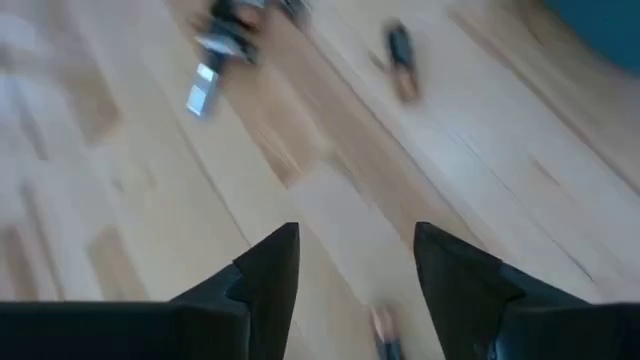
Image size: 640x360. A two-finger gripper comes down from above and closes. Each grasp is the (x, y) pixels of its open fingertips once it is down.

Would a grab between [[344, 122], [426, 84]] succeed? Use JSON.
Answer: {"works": false, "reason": "slips"}

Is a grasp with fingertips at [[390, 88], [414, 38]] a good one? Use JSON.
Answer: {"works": false, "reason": "slips"}

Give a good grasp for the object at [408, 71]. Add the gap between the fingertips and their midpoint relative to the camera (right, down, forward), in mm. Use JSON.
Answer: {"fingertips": [[374, 72], [431, 53]], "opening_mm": 37, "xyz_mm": [50, -78, 210]}

